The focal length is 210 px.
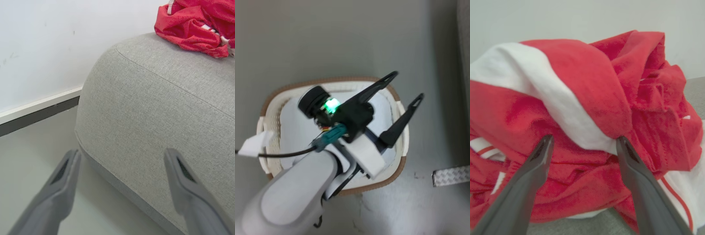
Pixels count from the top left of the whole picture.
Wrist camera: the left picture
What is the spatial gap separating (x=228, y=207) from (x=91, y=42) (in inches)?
22.84

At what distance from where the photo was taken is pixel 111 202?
0.485 metres

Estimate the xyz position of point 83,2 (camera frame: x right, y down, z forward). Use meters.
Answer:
(-0.089, -0.298, 0.565)

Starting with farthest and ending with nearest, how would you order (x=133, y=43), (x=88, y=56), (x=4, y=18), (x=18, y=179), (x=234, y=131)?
(x=88, y=56) → (x=18, y=179) → (x=4, y=18) → (x=133, y=43) → (x=234, y=131)

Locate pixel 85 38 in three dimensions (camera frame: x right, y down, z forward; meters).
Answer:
(-0.095, -0.233, 0.638)

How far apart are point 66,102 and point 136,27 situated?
1.273 feet

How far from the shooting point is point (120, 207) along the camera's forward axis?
48.1cm

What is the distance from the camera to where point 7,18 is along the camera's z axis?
0.436 metres

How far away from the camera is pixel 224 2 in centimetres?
33.8

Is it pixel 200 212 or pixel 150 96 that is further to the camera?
pixel 150 96

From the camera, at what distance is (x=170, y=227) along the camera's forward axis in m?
0.394

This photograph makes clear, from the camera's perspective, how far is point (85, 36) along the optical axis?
0.637 meters

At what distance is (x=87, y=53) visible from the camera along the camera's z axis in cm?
68.5

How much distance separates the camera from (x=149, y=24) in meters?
0.869

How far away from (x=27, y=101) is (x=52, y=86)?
87 millimetres

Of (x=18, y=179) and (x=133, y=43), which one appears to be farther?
(x=18, y=179)

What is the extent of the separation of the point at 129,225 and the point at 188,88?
328 mm
